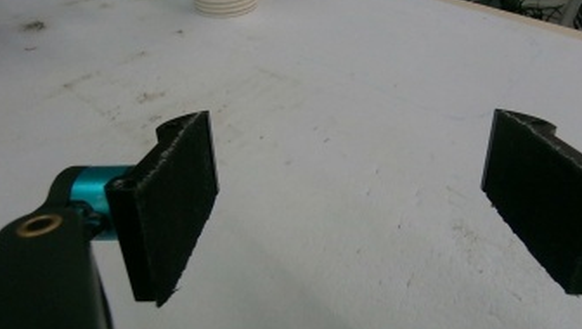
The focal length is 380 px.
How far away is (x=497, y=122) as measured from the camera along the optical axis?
105 mm

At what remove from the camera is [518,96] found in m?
0.281

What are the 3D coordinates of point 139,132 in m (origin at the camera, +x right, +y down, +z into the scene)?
(-0.105, -0.023, 0.271)

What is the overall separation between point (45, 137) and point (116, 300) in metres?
0.151

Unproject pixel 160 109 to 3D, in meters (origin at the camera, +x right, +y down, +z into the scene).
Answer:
(-0.097, -0.041, 0.290)

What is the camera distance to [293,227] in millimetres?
205

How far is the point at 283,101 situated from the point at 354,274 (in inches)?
5.97

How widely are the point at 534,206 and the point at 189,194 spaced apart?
8.6cm

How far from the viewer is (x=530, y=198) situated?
0.089m

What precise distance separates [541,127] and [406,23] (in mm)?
326

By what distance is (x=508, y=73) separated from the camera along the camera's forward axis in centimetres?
30.4

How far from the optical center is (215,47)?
35.8 cm

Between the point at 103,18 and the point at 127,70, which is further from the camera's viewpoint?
the point at 103,18

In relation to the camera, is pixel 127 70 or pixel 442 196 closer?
pixel 442 196

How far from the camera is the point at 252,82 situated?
0.312m

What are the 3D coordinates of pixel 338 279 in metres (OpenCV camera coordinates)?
(0.023, 0.056, 0.182)

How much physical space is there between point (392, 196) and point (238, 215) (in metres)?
0.089

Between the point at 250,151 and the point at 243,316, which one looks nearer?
the point at 243,316

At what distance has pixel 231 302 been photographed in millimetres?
178

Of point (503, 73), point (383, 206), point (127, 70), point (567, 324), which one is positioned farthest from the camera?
point (127, 70)

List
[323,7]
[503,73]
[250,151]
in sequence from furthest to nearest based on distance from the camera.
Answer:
[323,7] → [503,73] → [250,151]

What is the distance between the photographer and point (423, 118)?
0.266 meters

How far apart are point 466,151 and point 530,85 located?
0.109 metres
